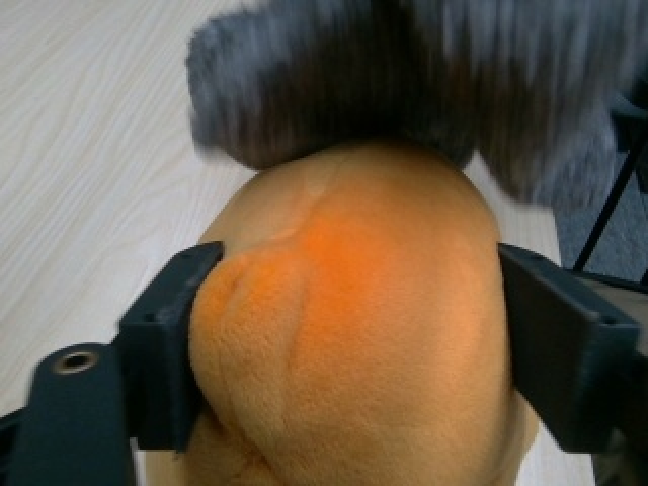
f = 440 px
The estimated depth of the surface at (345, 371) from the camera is 6.8 cm.
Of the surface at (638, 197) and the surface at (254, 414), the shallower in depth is the surface at (254, 414).
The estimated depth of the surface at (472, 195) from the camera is 9.8 cm.
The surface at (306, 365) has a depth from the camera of 6.8 cm.
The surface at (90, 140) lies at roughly 31.3 cm from the camera.
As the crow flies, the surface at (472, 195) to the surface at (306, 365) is 5.5 cm.
